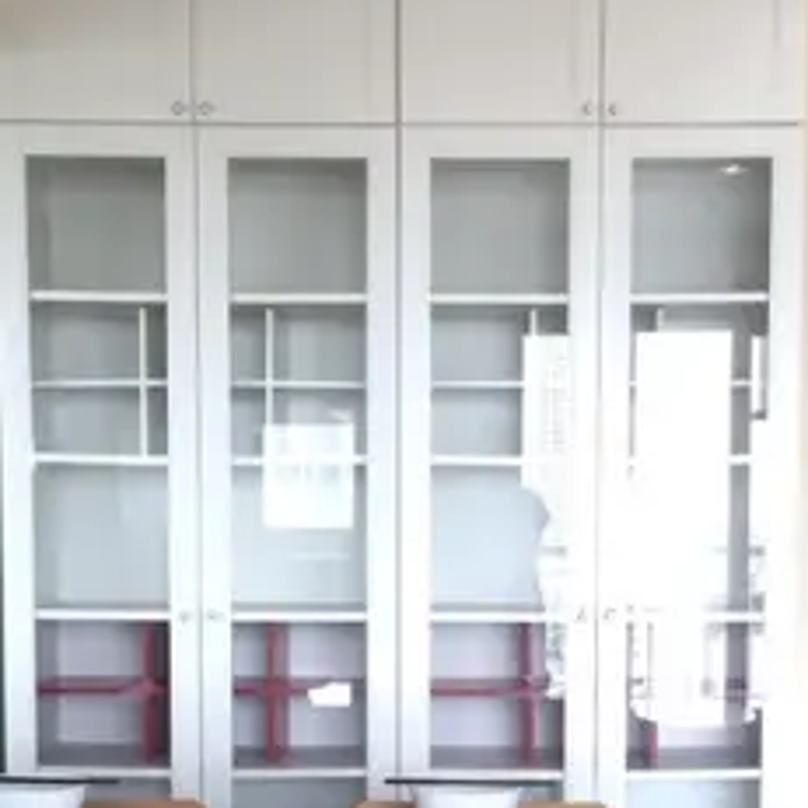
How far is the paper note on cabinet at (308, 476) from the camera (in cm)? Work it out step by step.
Edge pixels: (313, 421), (312, 531)
True size ≈ 23.4 cm
Size in pixels = √((313 - 312)² + (531 - 421)²) = 110 px
Focal length ≈ 1710 px
Depth = focal length · true size / size in pixels = 1710 · 23.4 / 110 = 363.8 cm
